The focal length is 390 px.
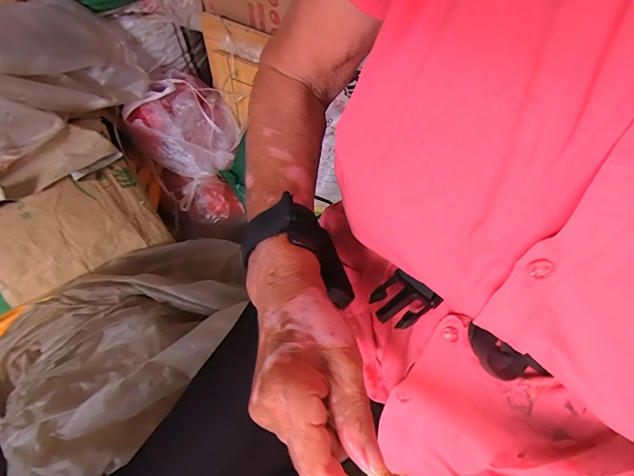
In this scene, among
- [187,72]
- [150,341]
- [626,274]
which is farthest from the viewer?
[187,72]

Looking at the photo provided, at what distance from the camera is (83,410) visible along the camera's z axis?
577 millimetres

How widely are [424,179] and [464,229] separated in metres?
0.04

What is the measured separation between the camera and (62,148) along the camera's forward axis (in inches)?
31.87

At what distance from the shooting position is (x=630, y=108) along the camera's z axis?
150 millimetres

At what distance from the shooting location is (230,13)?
0.85 m

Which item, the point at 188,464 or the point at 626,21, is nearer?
the point at 626,21

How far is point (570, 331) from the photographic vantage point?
18.4 centimetres

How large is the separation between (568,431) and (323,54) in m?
0.30

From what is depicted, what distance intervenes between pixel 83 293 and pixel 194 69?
2.082ft

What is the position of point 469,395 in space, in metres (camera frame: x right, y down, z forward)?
(0.100, 0.103, 0.255)

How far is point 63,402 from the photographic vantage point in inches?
23.76

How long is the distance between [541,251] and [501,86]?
81 mm

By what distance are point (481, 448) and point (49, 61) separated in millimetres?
960

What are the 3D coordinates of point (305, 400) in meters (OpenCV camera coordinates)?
(-0.006, 0.080, 0.190)

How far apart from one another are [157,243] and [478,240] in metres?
0.79

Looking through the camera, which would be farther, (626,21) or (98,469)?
(98,469)

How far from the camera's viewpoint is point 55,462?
548 millimetres

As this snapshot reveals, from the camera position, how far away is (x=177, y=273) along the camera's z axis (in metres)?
0.81

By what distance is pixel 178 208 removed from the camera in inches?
38.18

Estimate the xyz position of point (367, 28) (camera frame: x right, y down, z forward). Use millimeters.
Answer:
(36, -152, 281)

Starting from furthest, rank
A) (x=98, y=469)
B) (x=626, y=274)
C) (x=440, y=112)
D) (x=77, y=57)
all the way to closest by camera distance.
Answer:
1. (x=77, y=57)
2. (x=98, y=469)
3. (x=440, y=112)
4. (x=626, y=274)

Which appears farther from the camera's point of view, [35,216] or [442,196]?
[35,216]
